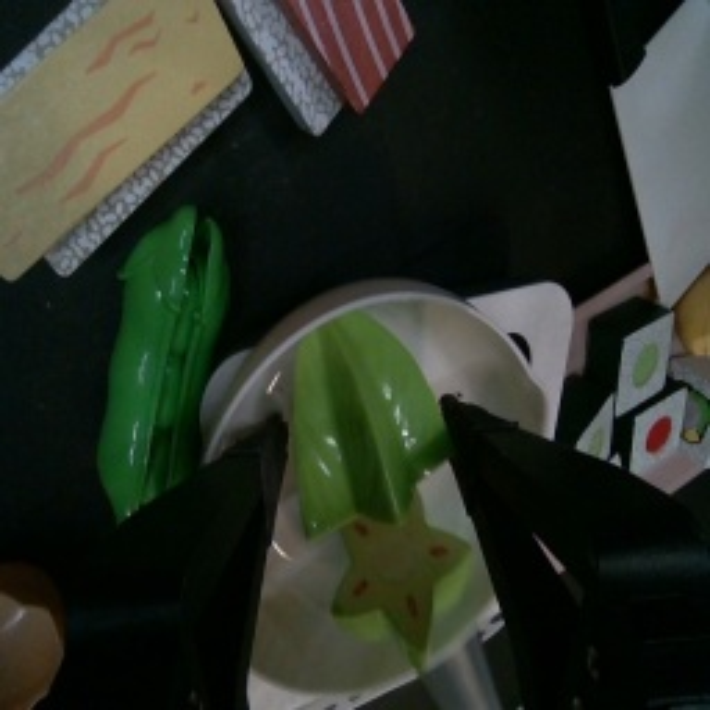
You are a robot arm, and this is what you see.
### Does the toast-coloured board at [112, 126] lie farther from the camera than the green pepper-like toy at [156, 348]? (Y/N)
N

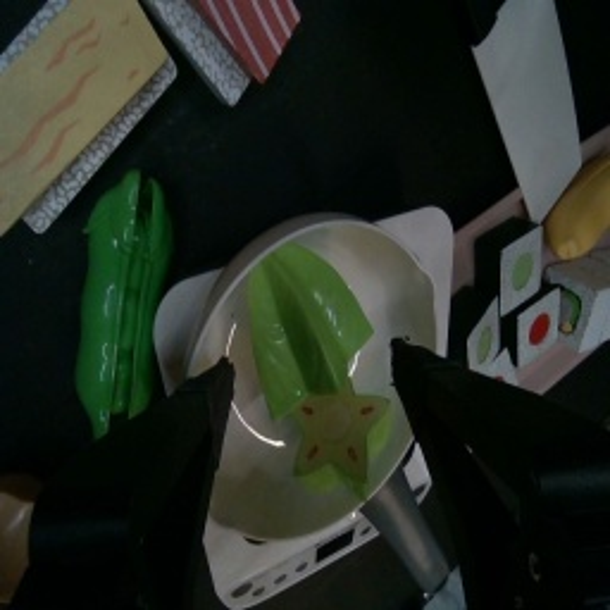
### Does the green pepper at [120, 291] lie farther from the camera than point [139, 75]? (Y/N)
Y

